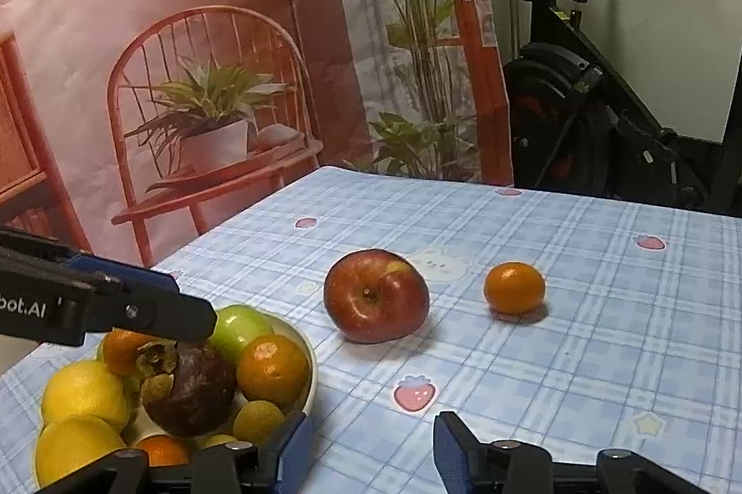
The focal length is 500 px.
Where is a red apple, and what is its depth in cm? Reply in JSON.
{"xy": [375, 296], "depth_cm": 30.7}
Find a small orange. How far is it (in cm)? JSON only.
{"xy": [514, 288], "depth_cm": 31.5}
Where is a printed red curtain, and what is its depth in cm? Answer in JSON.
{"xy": [172, 57], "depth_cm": 81.6}
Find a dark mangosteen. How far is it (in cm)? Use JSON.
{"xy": [192, 385], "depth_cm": 25.1}
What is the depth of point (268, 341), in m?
0.280
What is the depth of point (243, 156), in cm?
96.9
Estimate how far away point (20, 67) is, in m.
0.676
